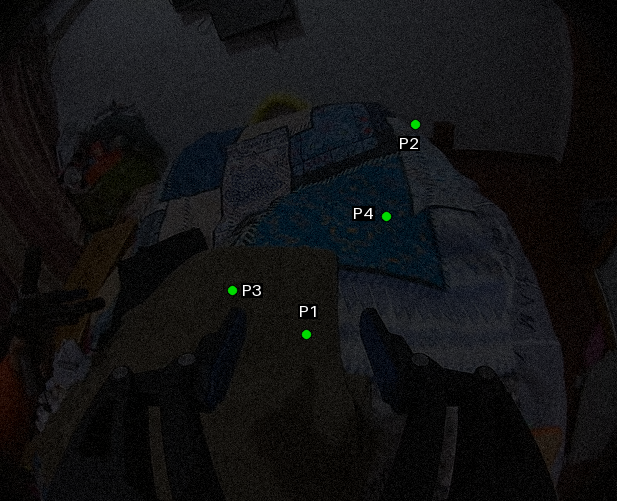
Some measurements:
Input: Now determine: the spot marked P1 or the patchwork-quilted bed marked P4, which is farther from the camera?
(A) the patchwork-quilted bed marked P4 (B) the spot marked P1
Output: (A)
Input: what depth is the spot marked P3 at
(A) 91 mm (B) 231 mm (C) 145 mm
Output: (B)
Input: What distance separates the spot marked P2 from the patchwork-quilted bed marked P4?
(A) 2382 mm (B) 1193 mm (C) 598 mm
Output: (B)
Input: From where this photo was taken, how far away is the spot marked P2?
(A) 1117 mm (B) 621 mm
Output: (A)
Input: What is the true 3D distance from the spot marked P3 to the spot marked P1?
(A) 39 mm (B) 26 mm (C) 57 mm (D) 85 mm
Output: (D)
